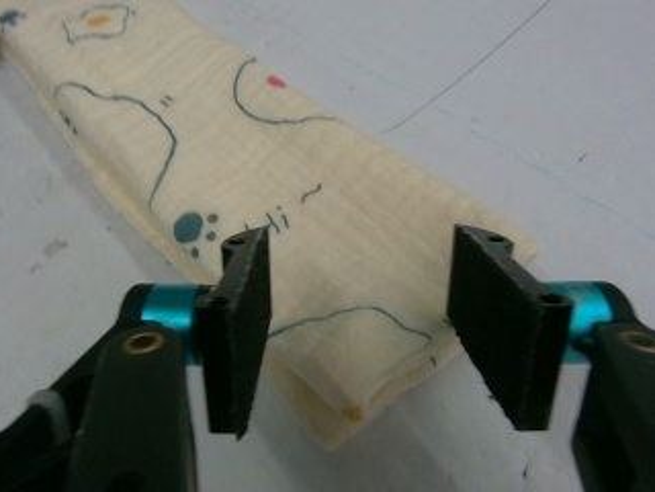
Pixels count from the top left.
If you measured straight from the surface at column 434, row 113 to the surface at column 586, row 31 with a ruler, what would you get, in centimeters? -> 7.2 centimeters or so.
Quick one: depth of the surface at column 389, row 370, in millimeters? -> 94 millimeters from the camera.
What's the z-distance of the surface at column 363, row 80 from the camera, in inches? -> Around 7.0 inches.
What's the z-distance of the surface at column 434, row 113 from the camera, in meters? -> About 0.165 meters.
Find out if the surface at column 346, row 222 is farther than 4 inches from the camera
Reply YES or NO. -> YES
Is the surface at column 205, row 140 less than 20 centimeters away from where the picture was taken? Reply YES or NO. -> YES
